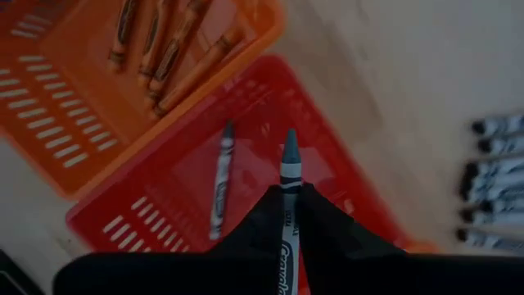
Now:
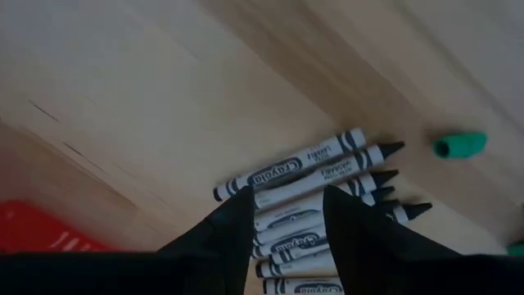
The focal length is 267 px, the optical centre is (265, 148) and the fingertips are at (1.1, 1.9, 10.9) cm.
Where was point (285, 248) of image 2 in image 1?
[514, 196]
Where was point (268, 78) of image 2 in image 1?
out of view
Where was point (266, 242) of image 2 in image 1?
[500, 183]
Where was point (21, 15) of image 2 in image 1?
out of view
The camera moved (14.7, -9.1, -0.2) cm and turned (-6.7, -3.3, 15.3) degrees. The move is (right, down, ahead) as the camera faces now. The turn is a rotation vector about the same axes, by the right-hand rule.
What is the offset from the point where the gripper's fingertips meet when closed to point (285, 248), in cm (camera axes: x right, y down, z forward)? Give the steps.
Match in image 1: (514, 196)
Lens distortion: small
With the camera's turn undone = (514, 196) rotated by (6.7, 3.3, -15.3) degrees = (544, 93)
Disparity in x = 544 − 285 = 259 px
Pixels from centre = 544 − 265 = 279 px
Depth = (focal length × move right − pixels from centre × move ahead) ÷ disparity = (267 × 14.7 − 279 × (-0.2)) ÷ 259 = (3924.9 − (-55.8)) ÷ 259 = 3980.7 ÷ 259 = 15.4 cm
Right of the camera = (x − centre x) × depth ÷ focal length = (285 − 265) × 15.4 ÷ 267 = 1.2 cm
Down from the camera = (y − centre y) × depth ÷ focal length = (248 − 148) × 15.4 ÷ 267 = 5.8 cm
Offset = (right, down, depth) − fingertips = (1.2, 5.8, 15.4) − (1.1, 1.9, 10.9) = (0.1, 3.9, 4.5) cm
Would closing now pinch that exact spot? no
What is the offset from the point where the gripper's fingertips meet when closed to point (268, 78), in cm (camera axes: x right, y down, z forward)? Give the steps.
Match in image 1: out of view, so can't triangulate
Depth ≈ 12.0 cm
Right of the camera = (x − centre x) × depth ÷ focal length = (268 − 265) × 12.0 ÷ 267 = 0.1 cm
Down from the camera = (y − centre y) × depth ÷ focal length = (78 − 148) × 12.0 ÷ 267 = -3.1 cm
Offset = (right, down, depth) − fingertips = (0.1, -3.1, 12.0) − (1.1, 1.9, 10.9) = (-1.0, -5.0, 1.1) cm
Would closing now pinch that exact spot? no
